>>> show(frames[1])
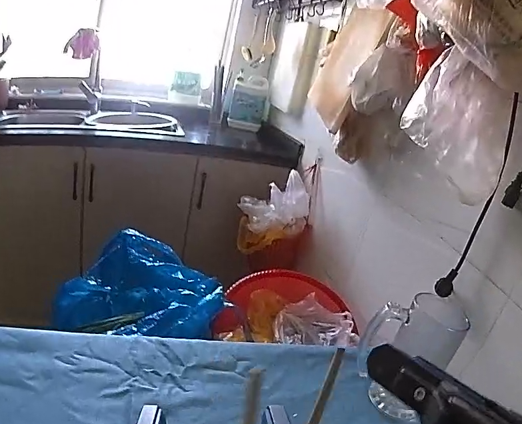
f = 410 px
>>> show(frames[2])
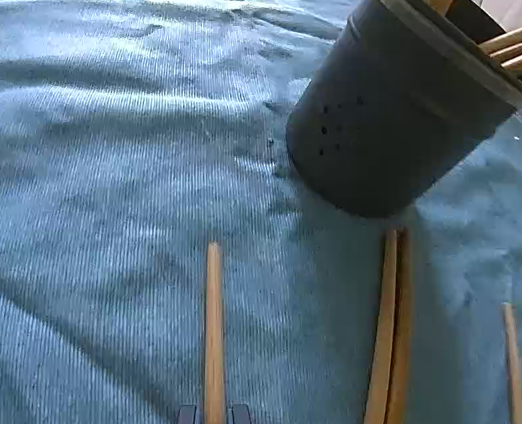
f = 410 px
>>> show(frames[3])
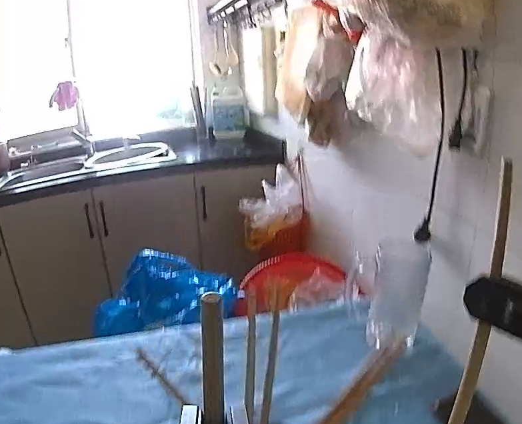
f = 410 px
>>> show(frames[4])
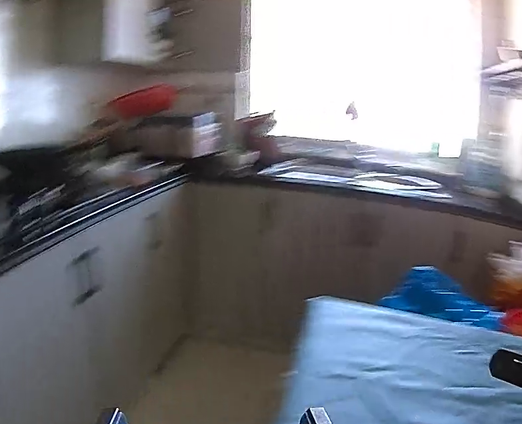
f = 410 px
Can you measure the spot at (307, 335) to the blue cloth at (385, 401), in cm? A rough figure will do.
18
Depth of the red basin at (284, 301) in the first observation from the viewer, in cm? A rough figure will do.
96
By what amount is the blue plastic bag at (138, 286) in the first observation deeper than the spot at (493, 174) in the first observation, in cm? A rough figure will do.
19
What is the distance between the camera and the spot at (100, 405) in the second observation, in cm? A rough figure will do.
11
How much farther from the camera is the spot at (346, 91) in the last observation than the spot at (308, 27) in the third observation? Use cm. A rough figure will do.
107
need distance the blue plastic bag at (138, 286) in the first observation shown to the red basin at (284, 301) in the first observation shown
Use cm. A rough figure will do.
35
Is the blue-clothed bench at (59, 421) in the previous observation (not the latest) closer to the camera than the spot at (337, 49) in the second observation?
No
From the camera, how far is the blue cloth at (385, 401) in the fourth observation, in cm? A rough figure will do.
46
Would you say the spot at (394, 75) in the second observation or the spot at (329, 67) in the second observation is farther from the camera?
spot at (329, 67) in the second observation
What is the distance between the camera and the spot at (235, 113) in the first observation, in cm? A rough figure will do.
176
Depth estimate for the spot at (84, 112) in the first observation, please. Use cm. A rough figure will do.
155
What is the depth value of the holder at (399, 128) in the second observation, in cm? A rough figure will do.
15
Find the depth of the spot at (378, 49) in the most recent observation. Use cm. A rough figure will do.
203
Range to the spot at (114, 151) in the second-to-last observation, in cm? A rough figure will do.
172
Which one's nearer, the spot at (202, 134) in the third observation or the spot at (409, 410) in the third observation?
spot at (409, 410) in the third observation
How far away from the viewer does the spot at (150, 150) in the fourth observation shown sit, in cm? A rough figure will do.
170
